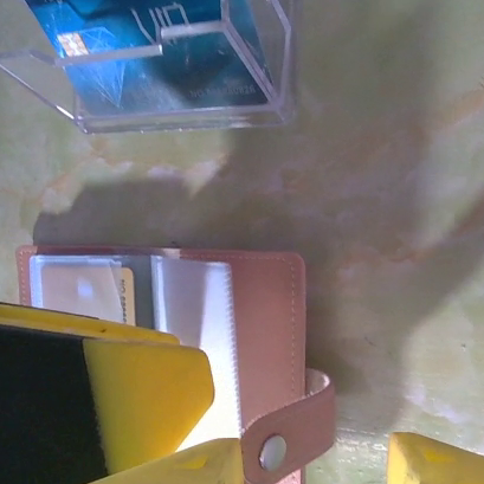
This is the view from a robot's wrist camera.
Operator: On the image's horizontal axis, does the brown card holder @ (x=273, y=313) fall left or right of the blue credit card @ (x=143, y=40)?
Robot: right
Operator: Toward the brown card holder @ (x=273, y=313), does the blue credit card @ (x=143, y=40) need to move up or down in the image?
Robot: down
